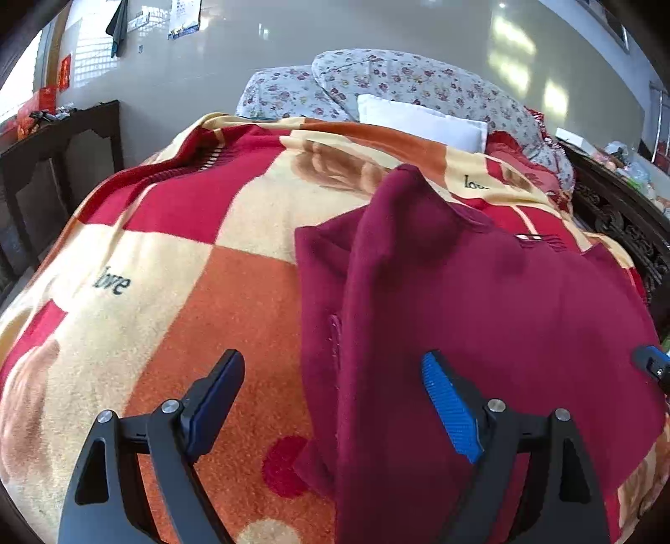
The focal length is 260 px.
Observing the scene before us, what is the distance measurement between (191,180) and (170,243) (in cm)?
8.5

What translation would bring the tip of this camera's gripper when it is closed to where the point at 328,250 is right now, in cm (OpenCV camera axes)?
(-0.3, -5.2, 1.7)

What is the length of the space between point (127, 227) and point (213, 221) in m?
0.102

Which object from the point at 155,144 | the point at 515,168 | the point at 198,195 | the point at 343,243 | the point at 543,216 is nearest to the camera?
the point at 343,243

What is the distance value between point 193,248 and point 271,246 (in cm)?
6.0

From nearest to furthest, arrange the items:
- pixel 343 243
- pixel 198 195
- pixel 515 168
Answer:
pixel 343 243, pixel 198 195, pixel 515 168

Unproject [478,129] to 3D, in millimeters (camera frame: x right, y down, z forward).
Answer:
(452, -475, 604)

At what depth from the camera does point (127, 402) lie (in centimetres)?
9.1

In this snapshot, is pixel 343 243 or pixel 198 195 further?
pixel 198 195

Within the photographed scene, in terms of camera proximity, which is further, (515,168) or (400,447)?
(515,168)

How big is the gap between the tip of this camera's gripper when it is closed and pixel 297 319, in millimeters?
30

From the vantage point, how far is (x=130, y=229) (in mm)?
179

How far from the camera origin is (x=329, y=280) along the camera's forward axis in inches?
5.40

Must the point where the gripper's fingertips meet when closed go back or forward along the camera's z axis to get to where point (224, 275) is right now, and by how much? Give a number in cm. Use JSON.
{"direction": "forward", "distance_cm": 2.6}

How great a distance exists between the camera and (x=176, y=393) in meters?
0.105

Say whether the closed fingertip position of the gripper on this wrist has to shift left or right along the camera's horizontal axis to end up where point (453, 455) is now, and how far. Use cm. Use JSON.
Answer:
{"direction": "right", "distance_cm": 5.6}

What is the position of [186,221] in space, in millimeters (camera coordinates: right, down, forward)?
(-118, -48, 179)

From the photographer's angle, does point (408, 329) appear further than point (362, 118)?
No

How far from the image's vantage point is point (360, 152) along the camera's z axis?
0.975 ft

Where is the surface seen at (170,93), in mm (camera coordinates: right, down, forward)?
(-805, -932, 823)

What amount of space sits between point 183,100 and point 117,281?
1.268 m

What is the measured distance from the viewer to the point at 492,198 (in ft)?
1.139

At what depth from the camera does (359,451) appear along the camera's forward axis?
0.278 ft

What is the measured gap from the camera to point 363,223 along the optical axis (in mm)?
132

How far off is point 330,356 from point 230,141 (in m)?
0.362

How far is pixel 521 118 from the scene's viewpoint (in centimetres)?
60.8

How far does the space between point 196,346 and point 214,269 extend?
5.5 cm
